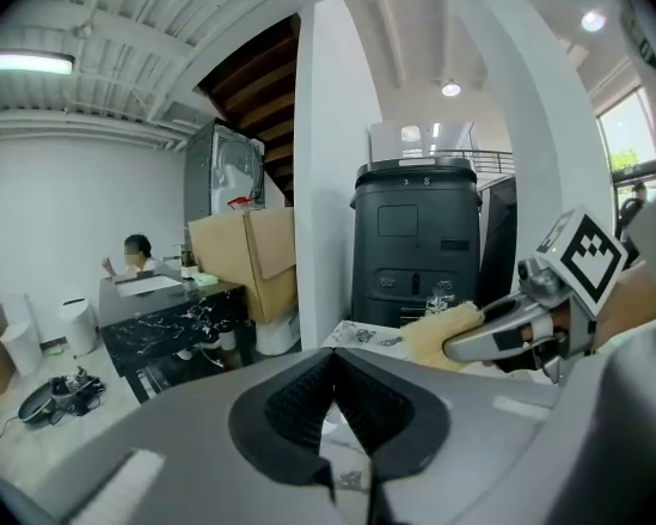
From the camera's point of view, which is nearer: pixel <494, 266> or pixel <196, 341>?
pixel <196, 341>
From the camera's point of view, which is nearer: pixel <443, 290> or pixel <415, 104>?
pixel <443, 290>
From the camera's point of view, which is nearer: pixel <224, 340> or pixel <313, 191>?
pixel <313, 191>
Between pixel <494, 266> and pixel <443, 290>, how far is it? I need it in centimetres. Digits only.
37.3
